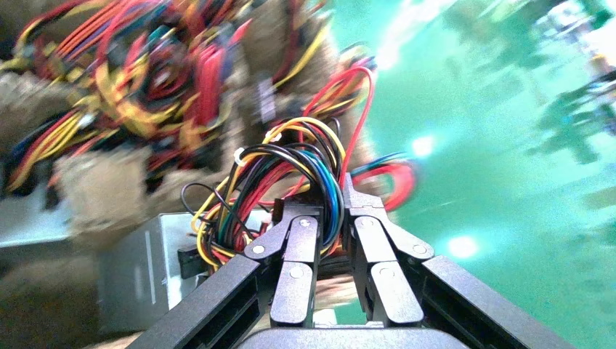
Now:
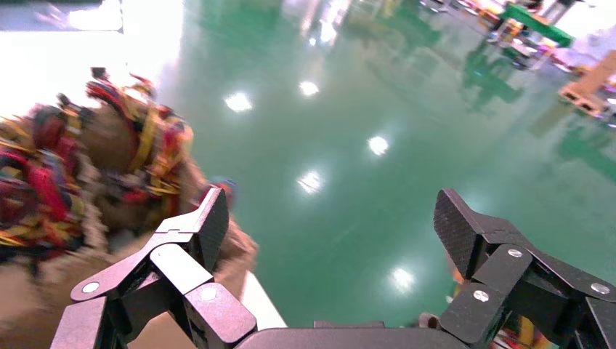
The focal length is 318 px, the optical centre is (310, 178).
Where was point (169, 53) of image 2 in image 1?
out of view
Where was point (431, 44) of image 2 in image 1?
[526, 68]
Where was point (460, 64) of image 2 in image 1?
[547, 101]
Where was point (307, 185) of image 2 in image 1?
hidden
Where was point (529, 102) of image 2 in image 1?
[600, 170]
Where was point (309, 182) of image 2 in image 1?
hidden
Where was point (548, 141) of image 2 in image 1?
[599, 217]
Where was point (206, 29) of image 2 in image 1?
out of view
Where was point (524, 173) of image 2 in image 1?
[562, 238]
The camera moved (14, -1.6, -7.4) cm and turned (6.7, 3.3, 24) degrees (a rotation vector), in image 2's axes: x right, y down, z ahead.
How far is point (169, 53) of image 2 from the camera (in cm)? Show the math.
Match in image 1: out of view, so can't triangulate
Depth by eye ≈ 201.3 cm
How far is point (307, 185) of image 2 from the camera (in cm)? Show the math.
Match in image 1: hidden, so can't triangulate
Depth by eye ≈ 166.8 cm
